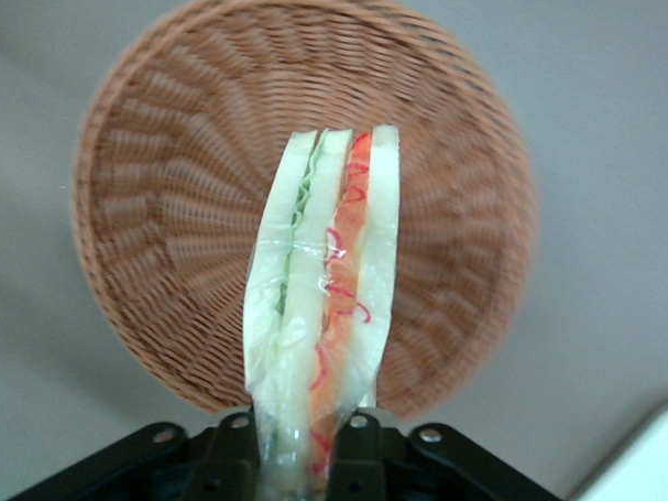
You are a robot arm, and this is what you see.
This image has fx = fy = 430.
How far is the spot at pixel x=204, y=208 from me, looking through this camera?
Answer: 315 mm
Is the basket at x=154, y=202 further back in the scene than the sandwich at x=325, y=289?
Answer: Yes
How far away does the spot at pixel x=406, y=249 sit from the point where this was shot?
Answer: 305 mm
Report the depth value at the spot at pixel x=44, y=256.
Answer: 354 mm
Any idea how far the sandwich at x=325, y=289 is from the basket at x=154, y=202?
Answer: 227 mm
Depth to the spot at pixel x=558, y=104, please.
Answer: 280 mm
Depth estimate for the spot at pixel x=184, y=251, please.
Answer: 326 mm
